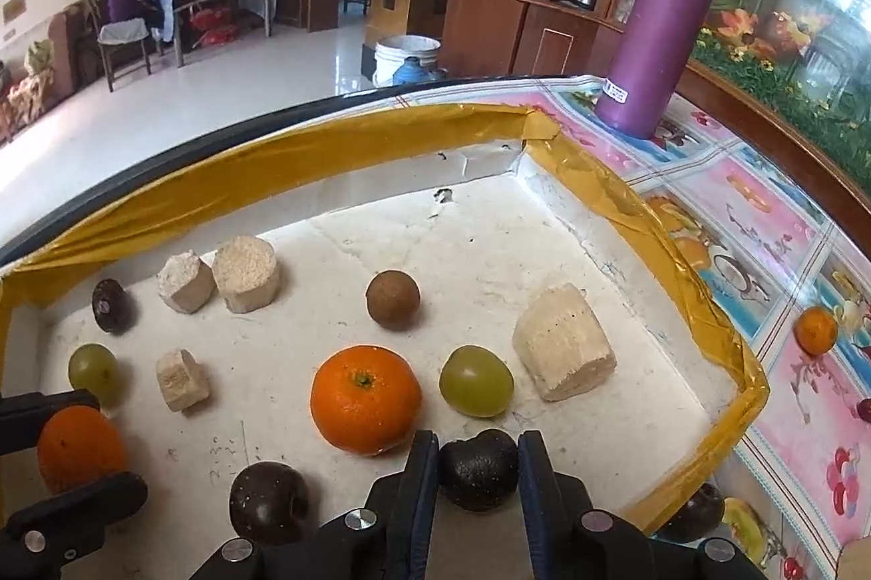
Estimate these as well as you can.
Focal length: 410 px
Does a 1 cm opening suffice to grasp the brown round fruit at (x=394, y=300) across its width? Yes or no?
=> no
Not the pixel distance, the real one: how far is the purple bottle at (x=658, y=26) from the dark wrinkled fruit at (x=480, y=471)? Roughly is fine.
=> 35 cm
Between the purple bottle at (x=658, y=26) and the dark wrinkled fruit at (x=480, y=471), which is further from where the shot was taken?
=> the purple bottle
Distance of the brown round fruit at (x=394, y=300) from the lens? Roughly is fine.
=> 15 cm
